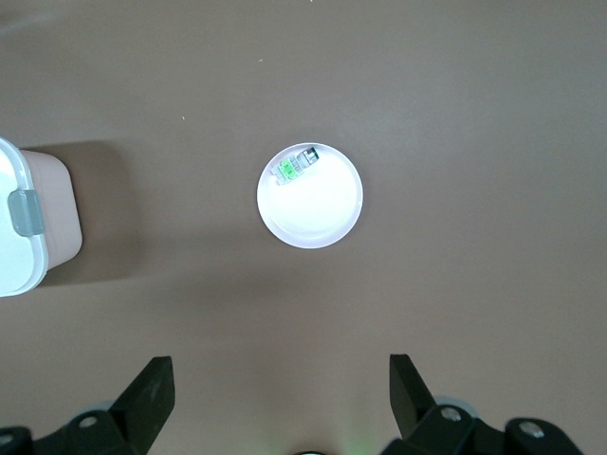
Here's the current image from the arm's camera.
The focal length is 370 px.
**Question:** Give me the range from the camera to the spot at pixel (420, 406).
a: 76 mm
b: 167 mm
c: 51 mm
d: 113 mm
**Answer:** d: 113 mm

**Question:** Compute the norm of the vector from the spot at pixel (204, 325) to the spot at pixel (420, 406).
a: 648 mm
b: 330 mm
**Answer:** a: 648 mm

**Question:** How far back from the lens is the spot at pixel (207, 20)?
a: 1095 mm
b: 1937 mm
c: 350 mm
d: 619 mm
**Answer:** d: 619 mm

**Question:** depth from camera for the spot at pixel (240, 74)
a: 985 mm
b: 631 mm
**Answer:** b: 631 mm

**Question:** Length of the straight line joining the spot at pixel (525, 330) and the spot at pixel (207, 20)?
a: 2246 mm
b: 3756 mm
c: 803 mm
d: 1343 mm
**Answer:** c: 803 mm

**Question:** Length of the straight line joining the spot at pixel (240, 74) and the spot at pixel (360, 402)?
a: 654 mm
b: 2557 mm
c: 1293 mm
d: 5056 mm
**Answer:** a: 654 mm

